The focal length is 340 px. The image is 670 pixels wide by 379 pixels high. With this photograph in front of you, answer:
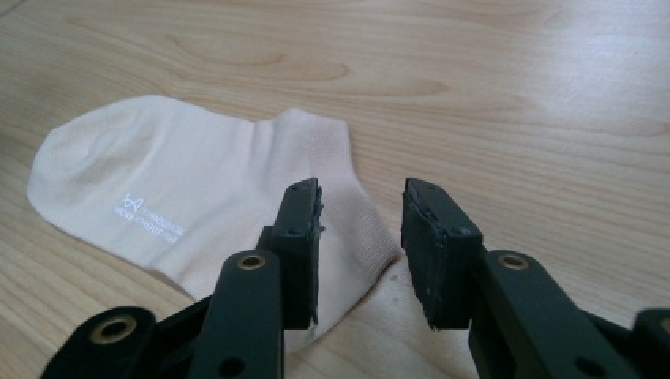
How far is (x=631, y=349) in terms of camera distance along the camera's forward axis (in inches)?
2.29

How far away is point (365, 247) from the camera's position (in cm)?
12.5

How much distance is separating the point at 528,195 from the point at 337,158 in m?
0.07

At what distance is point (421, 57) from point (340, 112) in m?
0.05

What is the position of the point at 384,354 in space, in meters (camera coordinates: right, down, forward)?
(0.016, 0.051, 0.106)

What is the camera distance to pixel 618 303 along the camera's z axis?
0.329ft

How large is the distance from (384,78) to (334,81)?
0.03m

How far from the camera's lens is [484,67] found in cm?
16.0

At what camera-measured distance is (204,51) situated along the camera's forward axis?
0.21 meters

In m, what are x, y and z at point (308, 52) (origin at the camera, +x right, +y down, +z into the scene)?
(-0.014, -0.076, 0.191)

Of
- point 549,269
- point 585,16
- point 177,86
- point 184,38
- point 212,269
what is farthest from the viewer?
point 184,38

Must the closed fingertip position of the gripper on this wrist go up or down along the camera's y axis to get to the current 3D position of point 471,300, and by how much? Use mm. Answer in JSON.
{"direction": "down", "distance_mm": 18}

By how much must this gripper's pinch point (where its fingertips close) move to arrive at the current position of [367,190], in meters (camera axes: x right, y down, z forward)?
(0.004, -0.006, 0.025)

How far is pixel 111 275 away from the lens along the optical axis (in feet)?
0.46

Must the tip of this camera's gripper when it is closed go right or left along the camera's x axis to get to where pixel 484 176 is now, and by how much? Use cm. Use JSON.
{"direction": "right", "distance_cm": 4.8}

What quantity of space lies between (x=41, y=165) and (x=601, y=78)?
27.9 cm

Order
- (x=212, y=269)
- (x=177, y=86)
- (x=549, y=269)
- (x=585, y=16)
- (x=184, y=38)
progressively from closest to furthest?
(x=549, y=269) → (x=212, y=269) → (x=585, y=16) → (x=177, y=86) → (x=184, y=38)

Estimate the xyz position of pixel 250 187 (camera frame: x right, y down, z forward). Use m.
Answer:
(-0.037, -0.001, 0.150)

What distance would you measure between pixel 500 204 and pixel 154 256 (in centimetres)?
13.7

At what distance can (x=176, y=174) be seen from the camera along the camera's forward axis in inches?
6.43

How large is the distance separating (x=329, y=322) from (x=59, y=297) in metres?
0.12

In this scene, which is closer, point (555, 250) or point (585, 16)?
point (555, 250)

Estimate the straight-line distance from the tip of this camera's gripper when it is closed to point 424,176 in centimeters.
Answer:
3.8

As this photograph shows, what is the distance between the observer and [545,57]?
0.15m

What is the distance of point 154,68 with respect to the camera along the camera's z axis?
214mm

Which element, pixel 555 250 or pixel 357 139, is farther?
pixel 357 139
